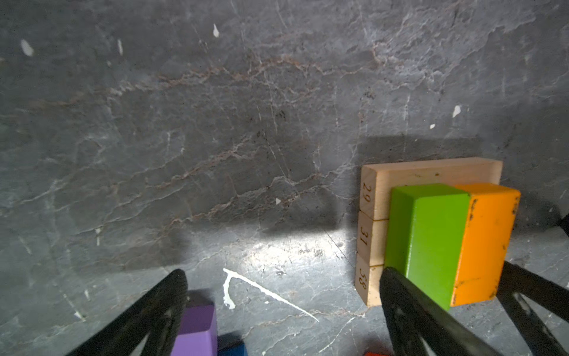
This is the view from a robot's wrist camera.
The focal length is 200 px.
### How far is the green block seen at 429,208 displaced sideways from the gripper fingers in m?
0.065 to the right

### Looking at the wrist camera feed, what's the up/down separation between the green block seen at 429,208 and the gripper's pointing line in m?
0.034 up

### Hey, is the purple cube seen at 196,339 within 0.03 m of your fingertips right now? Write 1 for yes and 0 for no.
0

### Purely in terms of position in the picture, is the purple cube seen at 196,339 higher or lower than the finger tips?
lower

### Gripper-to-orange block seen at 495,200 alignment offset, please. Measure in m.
0.100 to the right; 0.033 up

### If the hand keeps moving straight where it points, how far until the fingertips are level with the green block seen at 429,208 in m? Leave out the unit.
0.009

